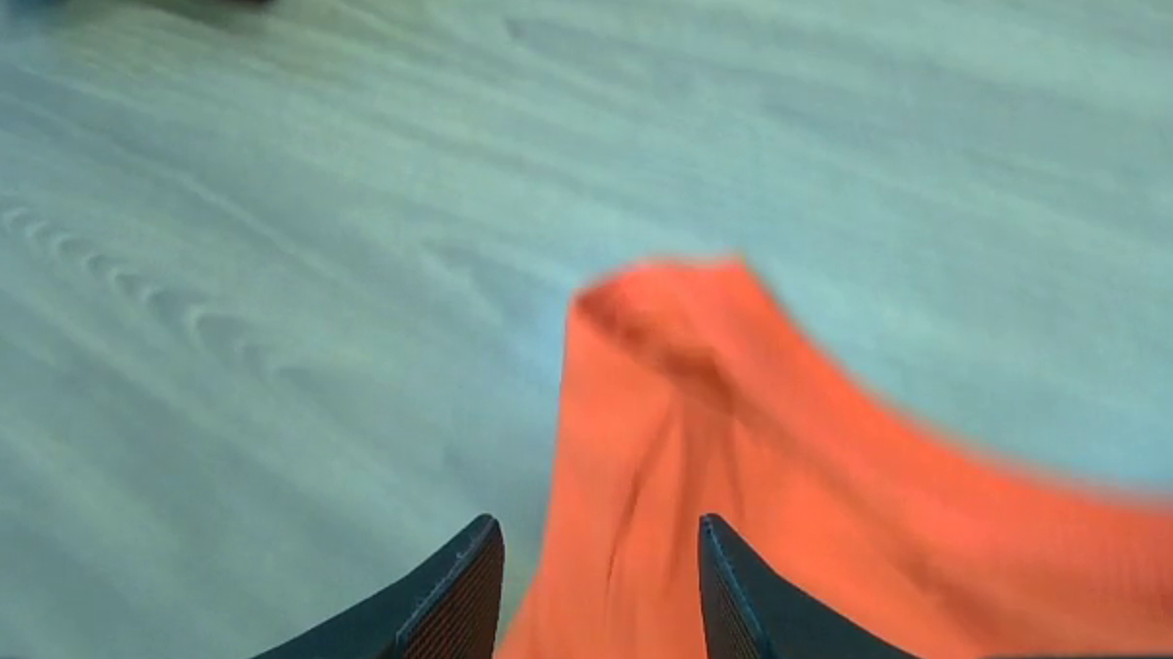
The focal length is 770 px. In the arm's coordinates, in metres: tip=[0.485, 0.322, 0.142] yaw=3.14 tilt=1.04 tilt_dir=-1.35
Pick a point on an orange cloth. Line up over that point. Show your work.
Orange cloth: at (702, 407)
Going straight down, the gripper lands at: (731, 530)
Gap right in the picture: about -0.006 m
Gap up in the picture: about 0.040 m
Picture right, in the arm's axes = (cos(yaw), sin(yaw)) = (cos(3.14), sin(3.14)) = (-1.000, 0.002)
Picture up, in the arm's axes = (-sin(yaw), cos(yaw)) = (-0.002, -1.000)
Move = gap right * picture right + gap up * picture up = -0.006 * (-1.000, 0.002) + 0.040 * (-0.002, -1.000) = (0.006, -0.040) m
New position = tip + move = (0.485, 0.322) + (0.006, -0.040) = (0.491, 0.282) m
Length of the move = sqrt(0.006^2 + (-0.040)^2) = 0.040 m
Lined up before moving (within 0.02 m)? 0.040 >= 0.02, so no
